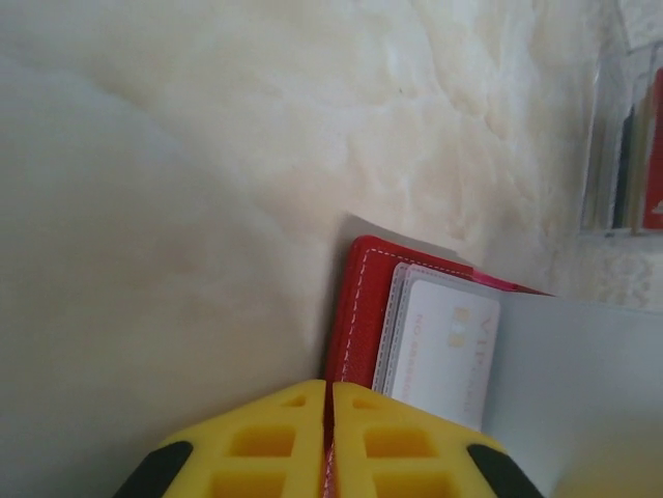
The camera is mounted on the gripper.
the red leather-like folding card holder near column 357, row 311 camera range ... 9.5 cm
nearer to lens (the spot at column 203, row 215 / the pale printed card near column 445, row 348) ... the spot at column 203, row 215
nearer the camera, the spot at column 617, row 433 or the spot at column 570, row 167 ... the spot at column 617, row 433
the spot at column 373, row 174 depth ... 10.7 cm
